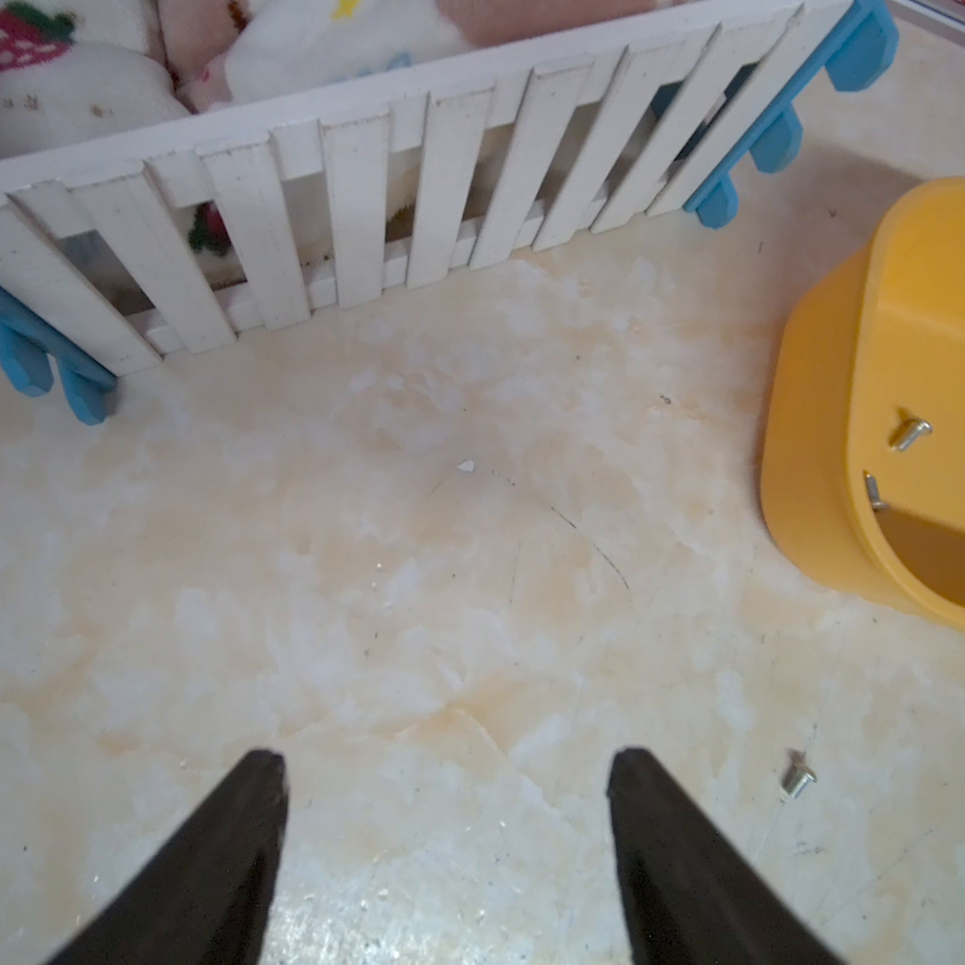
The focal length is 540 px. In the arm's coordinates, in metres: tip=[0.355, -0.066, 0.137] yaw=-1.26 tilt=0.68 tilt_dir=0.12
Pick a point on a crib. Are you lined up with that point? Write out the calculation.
Crib: pixel (715, 65)
Spot straight below the gripper: (394, 677)
Error right in the picture ≈ 0.095 m
Error up in the picture ≈ 0.187 m
Picture right, in the arm's axes = (cos(yaw), sin(yaw)) = (cos(-1.26), sin(-1.26)) = (0.306, -0.952)
Picture up, in the arm's axes = (-sin(yaw), cos(yaw)) = (0.952, 0.306)
Move = error right * picture right + error up * picture up = 0.095 * (0.306, -0.952) + 0.187 * (0.952, 0.306) = (0.207, -0.033) m
New position = tip + move = (0.355, -0.066) + (0.207, -0.033) = (0.562, -0.099) m
Distance to move = sqrt(0.207^2 + (-0.033)^2) = 0.210 m
Lined up (within 0.02 m)? 0.210 >= 0.02, so no
